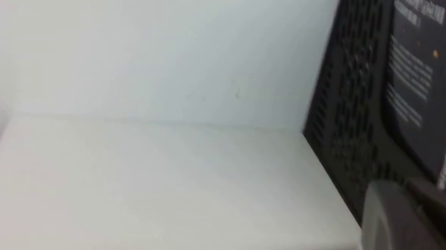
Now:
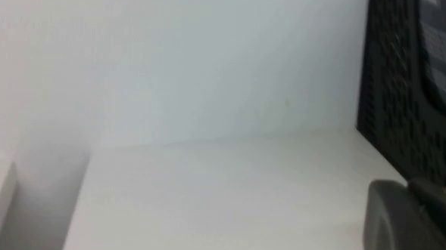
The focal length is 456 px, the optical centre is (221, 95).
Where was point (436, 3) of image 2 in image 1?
[415, 22]
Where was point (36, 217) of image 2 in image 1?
out of view
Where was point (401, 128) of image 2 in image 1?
[350, 145]
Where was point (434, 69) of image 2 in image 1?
[397, 94]
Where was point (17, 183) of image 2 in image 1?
out of view
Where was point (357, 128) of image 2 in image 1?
[304, 134]
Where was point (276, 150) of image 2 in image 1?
[214, 145]
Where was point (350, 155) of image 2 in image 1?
[292, 161]
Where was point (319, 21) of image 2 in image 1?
[283, 13]
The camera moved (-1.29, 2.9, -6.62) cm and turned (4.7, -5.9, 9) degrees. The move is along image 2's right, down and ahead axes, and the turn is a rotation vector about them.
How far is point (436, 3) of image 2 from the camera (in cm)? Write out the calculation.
Match in image 1: (415, 22)
Lens distortion: small
Without the rotation = (415, 22) rotated by (-4.7, 5.9, -9) degrees = (458, 23)
Parallax in x = 458 - 436 = 22 px
Pixels from centre = 458 - 221 = 237 px
Depth = (focal length * move right - pixels from centre * move ahead) / parallax = (456 * (-1.29) - 237 * (-6.62)) / 22 = (-588.24 - (-1568.94)) / 22 = 980.7 / 22 = 44.6 cm
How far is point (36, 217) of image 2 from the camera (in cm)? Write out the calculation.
Match in image 1: out of view, so can't triangulate
Depth by eye ~ 65.3 cm
